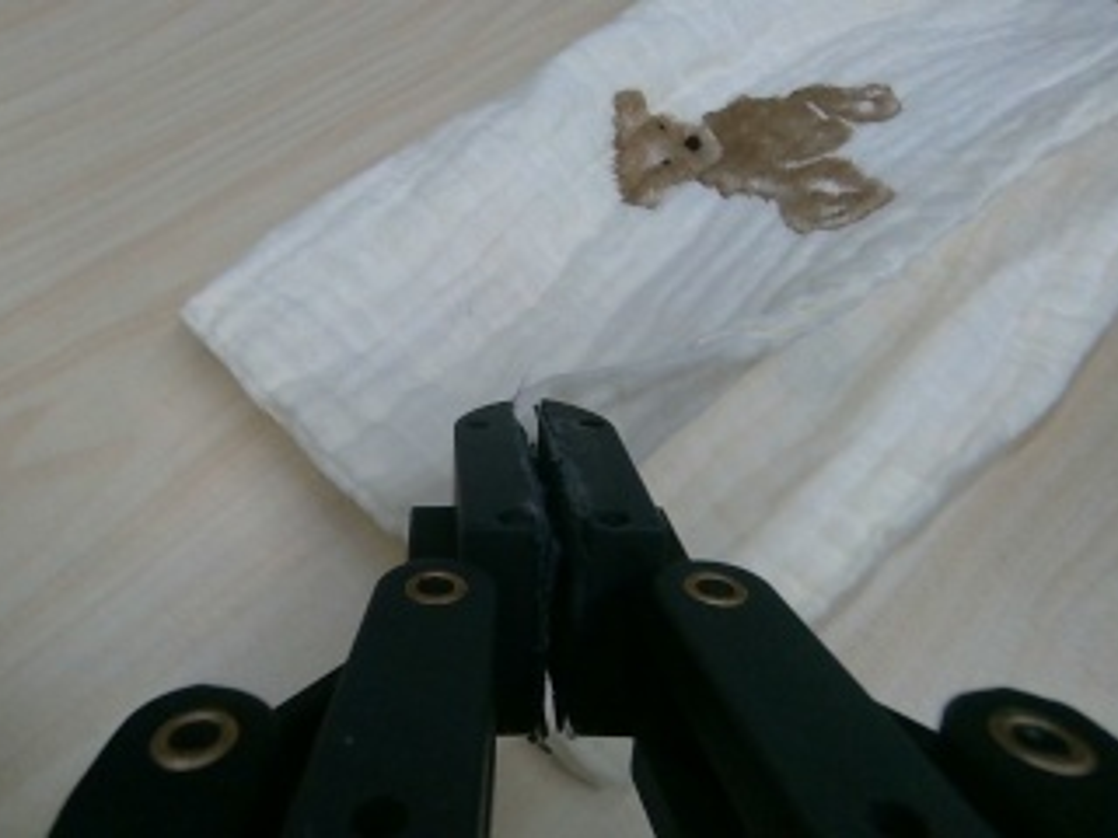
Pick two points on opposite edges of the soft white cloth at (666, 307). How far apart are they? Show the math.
True size ≈ 22.4 cm
Edges: (186, 307), (1116, 307)
Apparent size = 1116 − 186 = 930 px
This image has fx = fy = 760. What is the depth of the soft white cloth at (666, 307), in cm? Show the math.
Depth = focal length × true size / apparent size = 760 × 22.4 / 930 = 18.3 cm
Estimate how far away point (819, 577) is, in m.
0.150
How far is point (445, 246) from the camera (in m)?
0.188
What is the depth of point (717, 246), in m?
0.190
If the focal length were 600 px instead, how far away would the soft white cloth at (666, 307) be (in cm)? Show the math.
Depth = focal length × true size / apparent size = 600 × 22.4 / 930 = 14.5 cm
